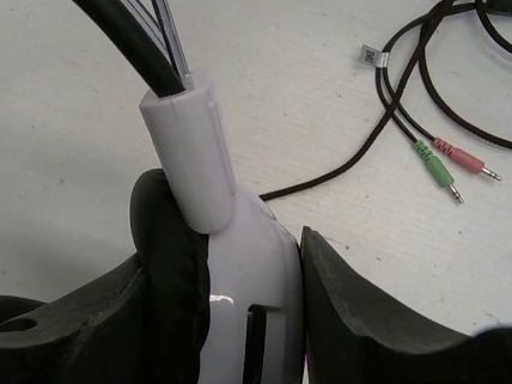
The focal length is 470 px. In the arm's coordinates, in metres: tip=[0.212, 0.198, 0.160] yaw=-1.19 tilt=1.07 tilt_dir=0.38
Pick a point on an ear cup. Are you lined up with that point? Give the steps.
Ear cup: at (172, 251)
Going straight down, the gripper lands at: (240, 242)
Offset right in the image ≈ -0.014 m
Offset up in the image ≈ -0.005 m
Image right, in the arm's axes = (cos(yaw), sin(yaw)) = (cos(-1.19), sin(-1.19)) = (0.372, -0.928)
Image up, in the arm's axes = (-sin(yaw), cos(yaw)) = (0.928, 0.372)
Move = offset right × image right + offset up × image up = -0.014 × (0.372, -0.928) + (-0.005) × (0.928, 0.372) = (-0.010, 0.011) m
New position = tip + move = (0.212, 0.198) + (-0.010, 0.011) = (0.202, 0.209) m
Length of the move = √((-0.010)² + 0.011²) = 0.015 m
Lined up (within 0.02 m)? 0.015 < 0.02, so yes
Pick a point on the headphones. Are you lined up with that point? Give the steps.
Headphones: at (250, 320)
Going straight down, the gripper lands at: (240, 242)
Offset right in the image ≈ 0.004 m
Offset up in the image ≈ -0.021 m
Image right, in the arm's axes = (cos(yaw), sin(yaw)) = (cos(-1.19), sin(-1.19)) = (0.372, -0.928)
Image up, in the arm's axes = (-sin(yaw), cos(yaw)) = (0.928, 0.372)
Move = offset right × image right + offset up × image up = 0.004 × (0.372, -0.928) + (-0.021) × (0.928, 0.372) = (-0.018, -0.012) m
New position = tip + move = (0.212, 0.198) + (-0.018, -0.012) = (0.194, 0.186) m
Length of the move = √((-0.018)² + (-0.012)²) = 0.022 m
Lined up (within 0.02 m)? 0.022 ≥ 0.02, so no
